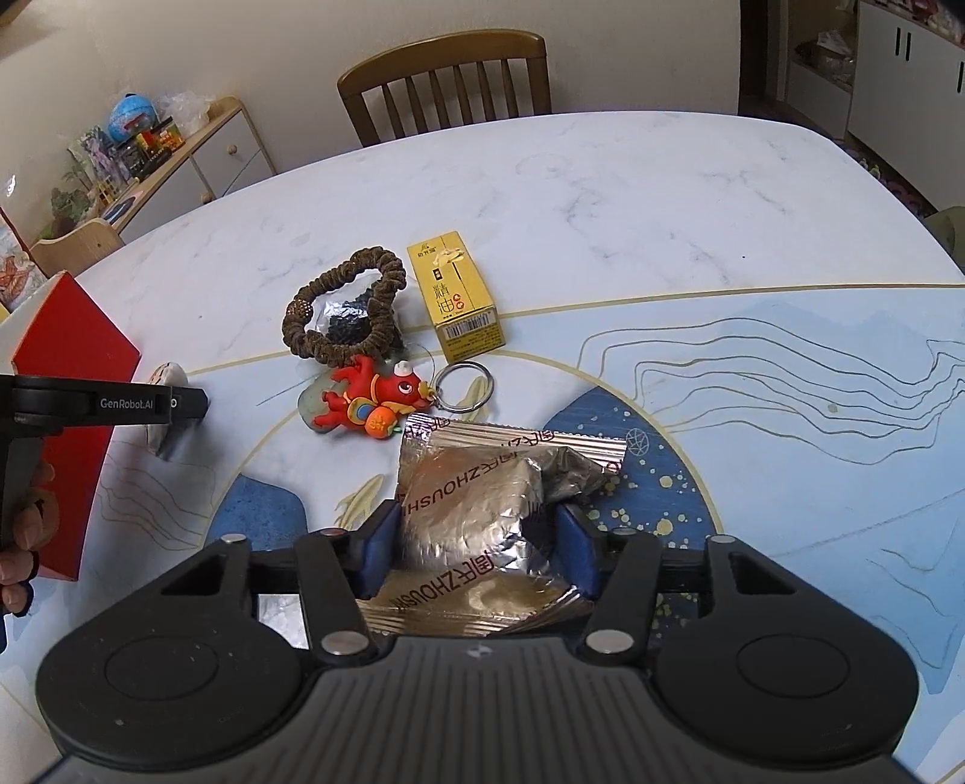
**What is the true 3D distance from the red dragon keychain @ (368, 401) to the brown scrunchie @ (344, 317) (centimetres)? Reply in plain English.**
Between the red dragon keychain @ (368, 401) and the brown scrunchie @ (344, 317), the distance is 5.3 centimeters.

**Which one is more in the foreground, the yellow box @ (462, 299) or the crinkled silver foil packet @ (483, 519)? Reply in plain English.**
Between the yellow box @ (462, 299) and the crinkled silver foil packet @ (483, 519), the one closer to the camera is the crinkled silver foil packet.

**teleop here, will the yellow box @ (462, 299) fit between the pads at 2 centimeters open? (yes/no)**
No

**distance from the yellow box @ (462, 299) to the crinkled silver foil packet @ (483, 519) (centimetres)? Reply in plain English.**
The distance from the yellow box @ (462, 299) to the crinkled silver foil packet @ (483, 519) is 12.0 centimeters.

